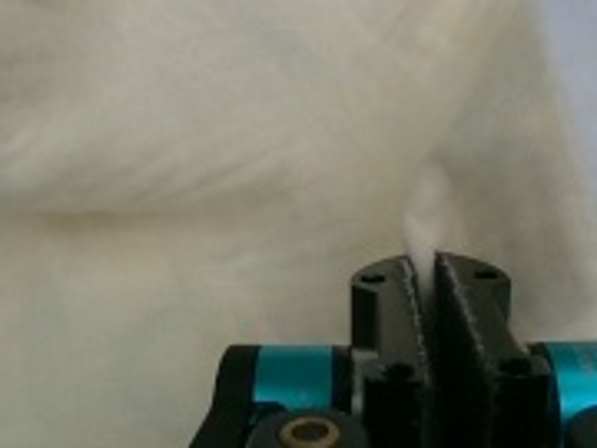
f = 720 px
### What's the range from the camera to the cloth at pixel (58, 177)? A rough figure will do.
13 cm

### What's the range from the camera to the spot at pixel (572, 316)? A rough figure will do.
11 cm

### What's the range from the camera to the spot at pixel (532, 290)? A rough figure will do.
11 cm

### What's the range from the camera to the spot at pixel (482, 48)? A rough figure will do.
15 cm

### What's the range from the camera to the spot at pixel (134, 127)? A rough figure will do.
14 cm

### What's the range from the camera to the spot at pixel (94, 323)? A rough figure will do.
12 cm

